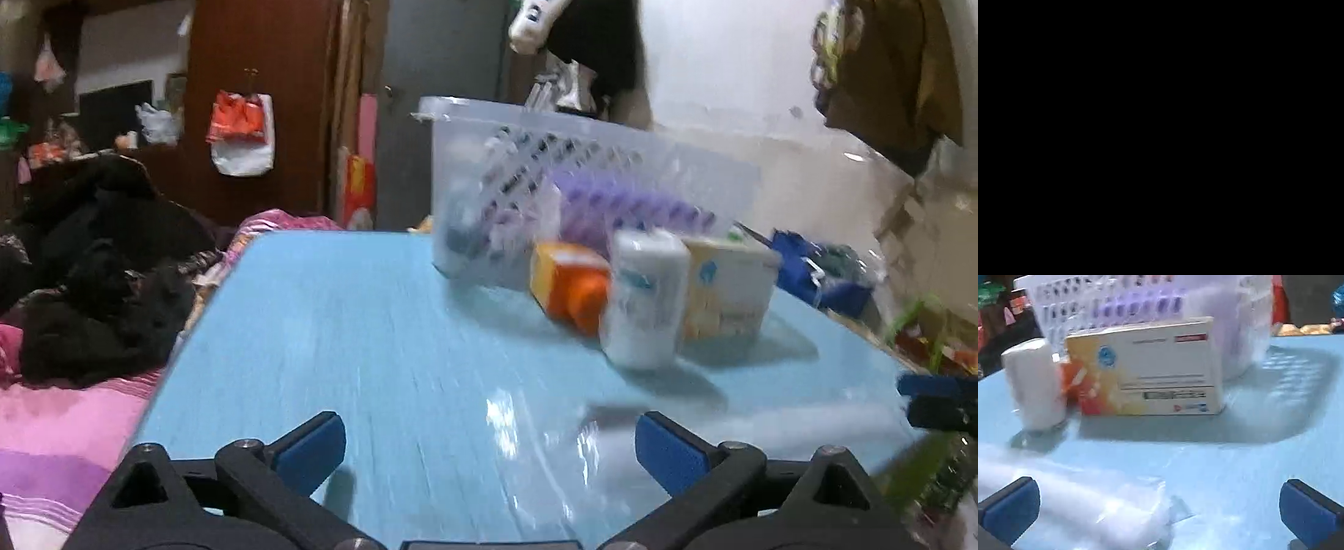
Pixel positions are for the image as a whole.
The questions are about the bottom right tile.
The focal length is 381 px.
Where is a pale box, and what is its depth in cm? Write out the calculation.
Position in the image: (1147, 366)
Endpoints: (1140, 324), (1150, 415)
Span in the image = √((1150 - 1140)² + (415 - 324)²) = 92 px
Actual span ≈ 7.2 cm
Distance from the camera = focal length · actual span / span in the image = 381 · 7.2 / 92 = 29.8 cm
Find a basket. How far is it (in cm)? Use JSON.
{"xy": [1155, 305], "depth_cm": 33.2}
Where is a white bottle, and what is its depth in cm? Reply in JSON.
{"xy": [1033, 389], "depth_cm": 29.4}
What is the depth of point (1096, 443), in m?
0.27
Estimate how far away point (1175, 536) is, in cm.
16.5
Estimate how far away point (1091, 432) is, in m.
0.29
